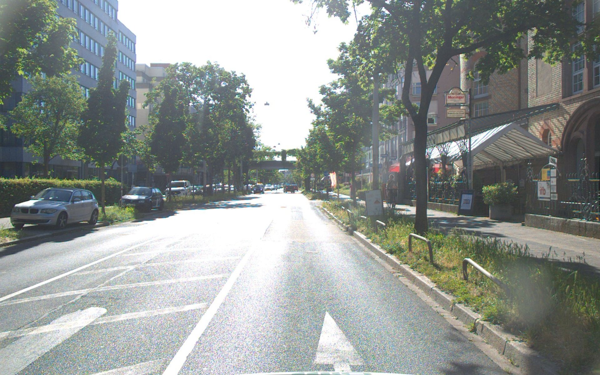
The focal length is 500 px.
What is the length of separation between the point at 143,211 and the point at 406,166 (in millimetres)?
16484

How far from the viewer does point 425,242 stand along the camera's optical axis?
10599mm

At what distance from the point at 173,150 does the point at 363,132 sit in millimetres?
17418

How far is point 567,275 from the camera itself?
649cm

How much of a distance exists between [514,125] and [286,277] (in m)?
19.9

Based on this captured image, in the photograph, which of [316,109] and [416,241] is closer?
[416,241]

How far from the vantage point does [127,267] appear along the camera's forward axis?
30.8 ft

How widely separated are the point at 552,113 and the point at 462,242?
46.5 feet

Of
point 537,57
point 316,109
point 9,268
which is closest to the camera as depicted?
point 9,268

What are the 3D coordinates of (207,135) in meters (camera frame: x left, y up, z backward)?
(9.31, 4.47, -48.01)

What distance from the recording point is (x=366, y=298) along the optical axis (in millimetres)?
7133

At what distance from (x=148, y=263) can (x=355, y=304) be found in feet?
16.2

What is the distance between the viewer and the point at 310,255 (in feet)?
37.9

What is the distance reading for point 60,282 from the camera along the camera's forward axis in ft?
26.6

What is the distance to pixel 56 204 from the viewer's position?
1818 cm

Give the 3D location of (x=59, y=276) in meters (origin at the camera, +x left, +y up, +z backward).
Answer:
(4.18, -1.49, -8.60)

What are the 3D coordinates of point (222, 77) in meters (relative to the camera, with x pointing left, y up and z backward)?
(9.24, 11.50, -56.90)

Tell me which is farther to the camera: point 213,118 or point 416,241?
point 213,118

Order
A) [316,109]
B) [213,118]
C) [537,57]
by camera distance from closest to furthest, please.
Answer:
[537,57] < [316,109] < [213,118]

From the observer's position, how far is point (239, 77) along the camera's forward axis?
53.6 meters

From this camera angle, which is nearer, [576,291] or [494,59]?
[576,291]

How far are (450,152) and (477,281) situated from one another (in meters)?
18.3

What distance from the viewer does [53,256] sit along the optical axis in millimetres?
11396
